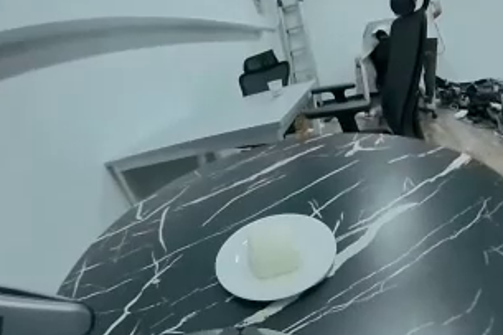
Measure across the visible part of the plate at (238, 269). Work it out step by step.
Real span ≈ 15.2 cm
Edge pixels: (215, 269), (335, 247)
Apparent span = √((335 - 215)² + (269 - 247)²) = 122 px
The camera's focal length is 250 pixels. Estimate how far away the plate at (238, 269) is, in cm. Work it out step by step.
Distance from the camera = focal length × real span / apparent span = 250 × 15.2 / 122 = 31.1 cm
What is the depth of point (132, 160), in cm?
117.7
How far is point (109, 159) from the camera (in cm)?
127.0
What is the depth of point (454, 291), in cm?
18.7
